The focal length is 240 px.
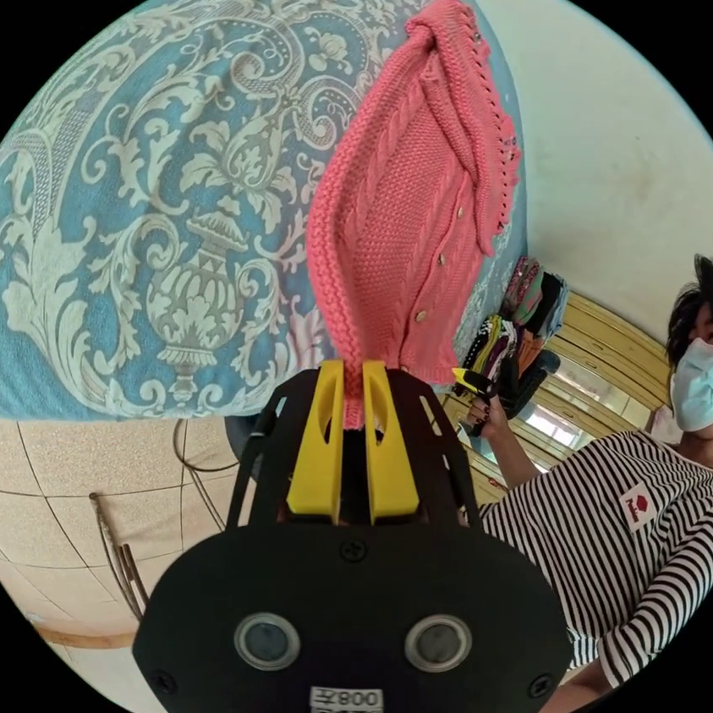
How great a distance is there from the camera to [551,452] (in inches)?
56.32

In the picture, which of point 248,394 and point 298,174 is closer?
point 298,174

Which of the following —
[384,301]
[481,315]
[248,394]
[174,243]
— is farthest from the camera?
[481,315]

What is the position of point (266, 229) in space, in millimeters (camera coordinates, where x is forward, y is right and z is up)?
(175, -74, 106)

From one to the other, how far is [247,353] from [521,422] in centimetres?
208.4

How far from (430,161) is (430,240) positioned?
0.127 meters

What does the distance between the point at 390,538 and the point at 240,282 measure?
0.647 feet

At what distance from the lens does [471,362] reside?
103.4cm

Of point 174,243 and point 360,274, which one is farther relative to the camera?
point 360,274

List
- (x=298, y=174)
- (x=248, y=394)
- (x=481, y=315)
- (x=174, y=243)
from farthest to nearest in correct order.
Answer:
(x=481, y=315), (x=248, y=394), (x=298, y=174), (x=174, y=243)

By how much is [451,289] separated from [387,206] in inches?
11.04

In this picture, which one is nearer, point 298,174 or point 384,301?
point 298,174

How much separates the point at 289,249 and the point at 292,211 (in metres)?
0.035

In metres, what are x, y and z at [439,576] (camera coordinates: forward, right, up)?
(0.038, 0.020, -0.050)

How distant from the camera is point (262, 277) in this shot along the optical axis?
0.191 metres

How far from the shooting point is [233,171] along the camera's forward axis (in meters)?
0.132

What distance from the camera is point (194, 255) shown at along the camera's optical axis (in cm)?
14.0

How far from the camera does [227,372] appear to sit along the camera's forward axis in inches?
7.82

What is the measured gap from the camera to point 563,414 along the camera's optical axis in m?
1.414

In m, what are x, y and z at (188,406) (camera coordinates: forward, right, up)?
(0.178, -0.151, -0.043)

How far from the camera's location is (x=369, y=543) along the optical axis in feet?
0.152

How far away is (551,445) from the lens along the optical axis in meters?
1.440

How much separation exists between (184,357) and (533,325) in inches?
62.99
